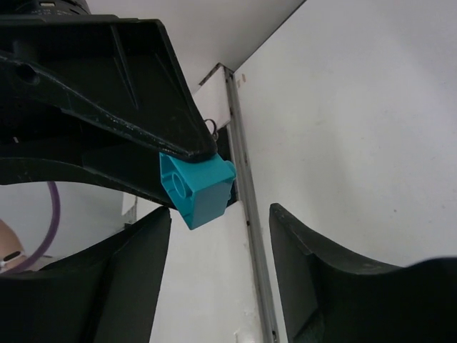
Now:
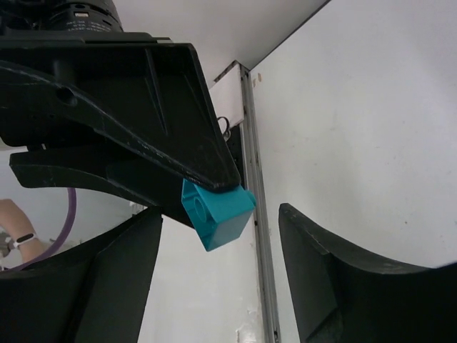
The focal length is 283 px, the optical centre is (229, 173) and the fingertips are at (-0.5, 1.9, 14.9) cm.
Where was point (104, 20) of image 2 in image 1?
[72, 9]
